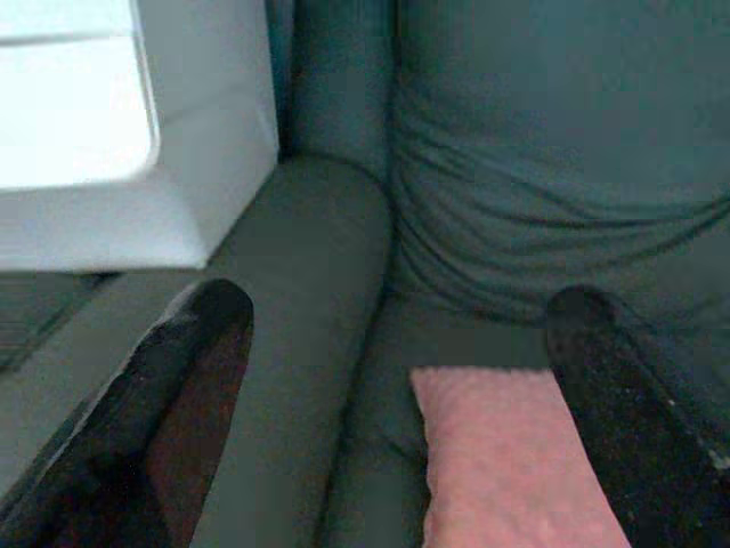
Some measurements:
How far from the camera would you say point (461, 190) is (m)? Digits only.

0.602

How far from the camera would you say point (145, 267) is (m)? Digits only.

0.419

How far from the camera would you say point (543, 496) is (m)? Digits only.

0.307

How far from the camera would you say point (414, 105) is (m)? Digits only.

0.614

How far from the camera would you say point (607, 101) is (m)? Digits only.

0.541

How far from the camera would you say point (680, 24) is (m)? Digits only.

0.512

